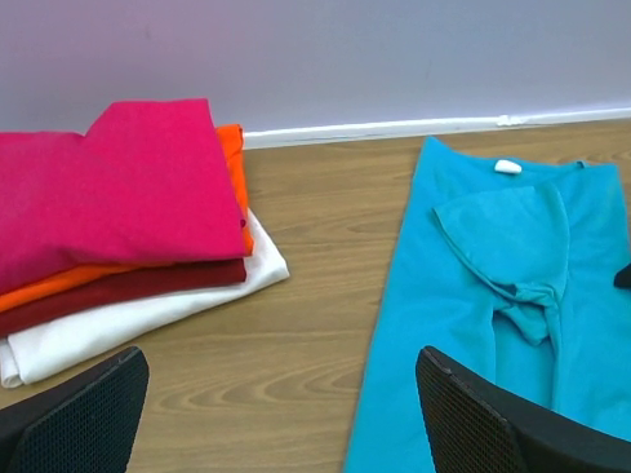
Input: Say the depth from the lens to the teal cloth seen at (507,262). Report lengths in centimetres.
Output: 47 centimeters.
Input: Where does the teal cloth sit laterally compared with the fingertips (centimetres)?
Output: Right 20 centimeters.
